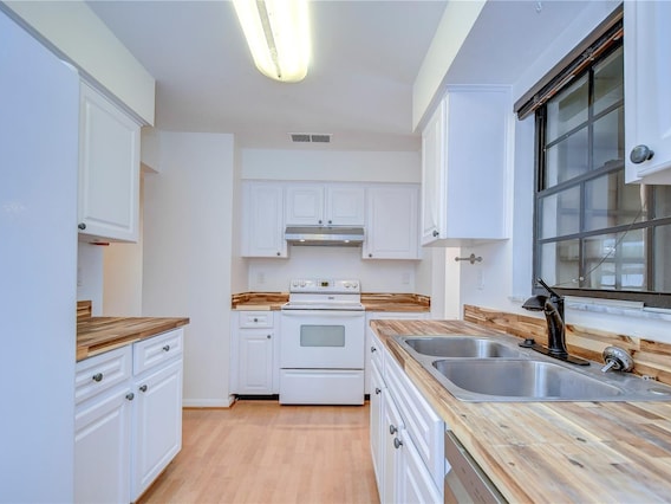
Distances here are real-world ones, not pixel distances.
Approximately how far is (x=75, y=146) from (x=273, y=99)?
152 centimetres

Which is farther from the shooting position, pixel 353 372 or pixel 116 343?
pixel 353 372

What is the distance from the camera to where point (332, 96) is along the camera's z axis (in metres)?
2.32

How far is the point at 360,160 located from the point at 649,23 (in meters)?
2.92

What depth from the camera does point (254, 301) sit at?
359 cm

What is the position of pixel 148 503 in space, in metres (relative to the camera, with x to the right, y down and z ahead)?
(-0.96, 1.29, 1.78)

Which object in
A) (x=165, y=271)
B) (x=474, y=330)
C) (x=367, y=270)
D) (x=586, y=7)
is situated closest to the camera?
(x=586, y=7)

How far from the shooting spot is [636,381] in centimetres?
89

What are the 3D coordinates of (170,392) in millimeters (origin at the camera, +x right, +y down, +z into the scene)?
(-922, 784, 1938)

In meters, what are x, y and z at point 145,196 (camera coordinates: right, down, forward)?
(-1.68, -0.49, 3.08)

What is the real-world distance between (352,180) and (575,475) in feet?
10.3

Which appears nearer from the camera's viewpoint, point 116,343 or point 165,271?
point 116,343

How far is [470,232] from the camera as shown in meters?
1.72

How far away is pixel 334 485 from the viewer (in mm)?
1928

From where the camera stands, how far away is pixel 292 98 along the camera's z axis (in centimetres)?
237

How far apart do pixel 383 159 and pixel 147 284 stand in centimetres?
250

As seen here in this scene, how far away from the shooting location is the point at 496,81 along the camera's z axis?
164 cm

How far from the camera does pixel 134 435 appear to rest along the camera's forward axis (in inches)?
64.0

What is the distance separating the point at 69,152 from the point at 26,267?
1.27 ft

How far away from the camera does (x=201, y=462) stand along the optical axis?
7.09ft

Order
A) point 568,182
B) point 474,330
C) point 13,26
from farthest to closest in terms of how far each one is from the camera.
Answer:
point 474,330
point 568,182
point 13,26

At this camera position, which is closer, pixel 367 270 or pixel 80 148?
pixel 80 148

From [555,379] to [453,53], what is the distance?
1320mm
